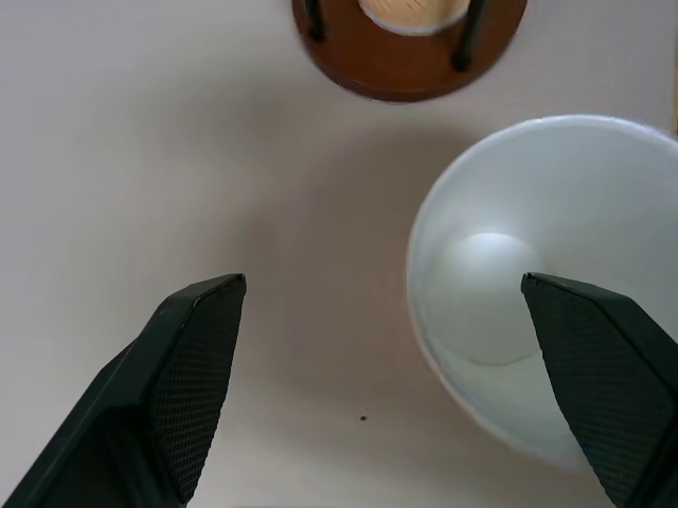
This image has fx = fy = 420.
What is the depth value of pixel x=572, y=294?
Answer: 0.083 meters or so.
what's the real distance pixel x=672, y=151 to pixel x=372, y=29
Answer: Straight line: 0.145 meters.
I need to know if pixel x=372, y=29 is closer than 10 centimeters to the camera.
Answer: No.
